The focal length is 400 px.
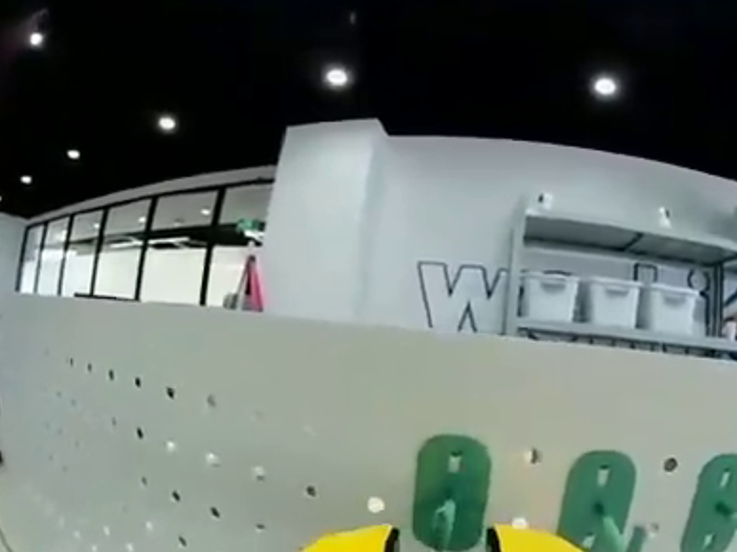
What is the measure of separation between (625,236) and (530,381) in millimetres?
2259

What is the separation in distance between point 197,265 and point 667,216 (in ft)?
12.837

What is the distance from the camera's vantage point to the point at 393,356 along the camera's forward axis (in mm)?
133

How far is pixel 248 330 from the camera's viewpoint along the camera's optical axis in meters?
0.154

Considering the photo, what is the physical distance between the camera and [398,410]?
0.130 metres

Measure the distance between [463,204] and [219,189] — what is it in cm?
252.1

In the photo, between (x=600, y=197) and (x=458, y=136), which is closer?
(x=600, y=197)

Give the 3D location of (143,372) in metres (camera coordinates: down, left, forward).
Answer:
(0.041, 0.112, 0.172)

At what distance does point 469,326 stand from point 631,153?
1754 millimetres

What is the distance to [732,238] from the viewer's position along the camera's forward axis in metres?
1.973

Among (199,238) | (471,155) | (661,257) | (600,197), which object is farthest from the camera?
(199,238)

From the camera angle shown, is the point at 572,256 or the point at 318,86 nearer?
the point at 572,256

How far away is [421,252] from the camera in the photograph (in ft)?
8.695

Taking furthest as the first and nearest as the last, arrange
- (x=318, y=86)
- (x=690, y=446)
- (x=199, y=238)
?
(x=199, y=238) → (x=318, y=86) → (x=690, y=446)

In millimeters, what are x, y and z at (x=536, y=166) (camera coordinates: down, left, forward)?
(-792, -1114, 2545)

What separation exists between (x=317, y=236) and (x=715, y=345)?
2.483 metres

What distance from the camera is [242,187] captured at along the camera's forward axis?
3772 mm

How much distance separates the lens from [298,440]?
140mm

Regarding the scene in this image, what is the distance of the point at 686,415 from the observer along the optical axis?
98 millimetres

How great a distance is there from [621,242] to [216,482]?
7.942 ft

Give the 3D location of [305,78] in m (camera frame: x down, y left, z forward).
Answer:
(-1.579, 0.553, 2.931)

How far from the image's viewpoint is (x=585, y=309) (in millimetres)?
1836

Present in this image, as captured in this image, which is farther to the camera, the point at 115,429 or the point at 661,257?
the point at 661,257
